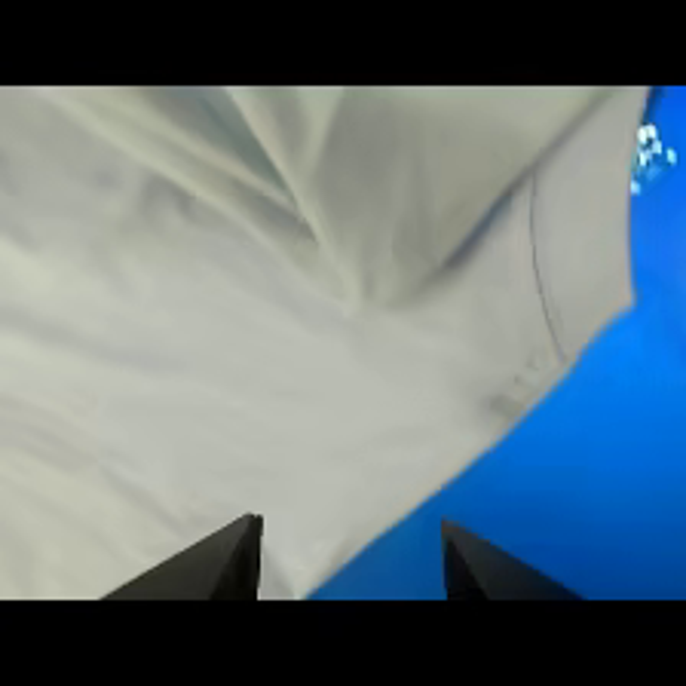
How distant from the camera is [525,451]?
24.8 centimetres

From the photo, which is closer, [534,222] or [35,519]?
[534,222]

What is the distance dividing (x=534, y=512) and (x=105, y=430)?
0.558ft

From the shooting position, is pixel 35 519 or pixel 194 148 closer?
pixel 194 148

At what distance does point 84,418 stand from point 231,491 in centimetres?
6.7

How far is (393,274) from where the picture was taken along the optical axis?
8.78 inches

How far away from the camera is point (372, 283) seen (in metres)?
0.226

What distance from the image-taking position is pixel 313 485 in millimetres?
276

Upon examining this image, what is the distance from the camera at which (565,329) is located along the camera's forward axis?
0.221 meters

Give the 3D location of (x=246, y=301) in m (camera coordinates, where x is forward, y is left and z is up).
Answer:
(0.240, 0.018, 0.028)

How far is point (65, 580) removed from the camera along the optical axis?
0.340 m

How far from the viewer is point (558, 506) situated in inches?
10.15

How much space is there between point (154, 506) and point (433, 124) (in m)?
0.192

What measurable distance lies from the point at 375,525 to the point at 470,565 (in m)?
0.147

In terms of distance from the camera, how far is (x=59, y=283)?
0.830 ft

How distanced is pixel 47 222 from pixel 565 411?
187mm

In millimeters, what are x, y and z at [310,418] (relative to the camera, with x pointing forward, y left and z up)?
(260, -5, -13)

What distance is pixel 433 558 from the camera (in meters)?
0.284

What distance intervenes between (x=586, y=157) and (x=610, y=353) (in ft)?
0.208

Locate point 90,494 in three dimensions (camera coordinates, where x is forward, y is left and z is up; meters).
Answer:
(0.307, 0.091, -0.049)
